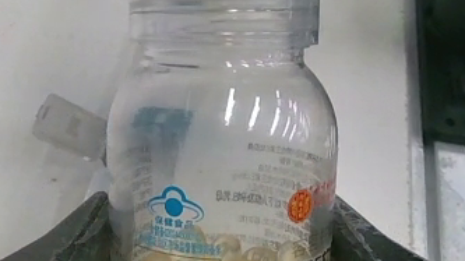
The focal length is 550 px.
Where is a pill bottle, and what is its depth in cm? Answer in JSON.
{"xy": [224, 126], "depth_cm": 10.1}
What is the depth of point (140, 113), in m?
0.11
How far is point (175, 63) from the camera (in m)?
0.10
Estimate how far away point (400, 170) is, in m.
0.35
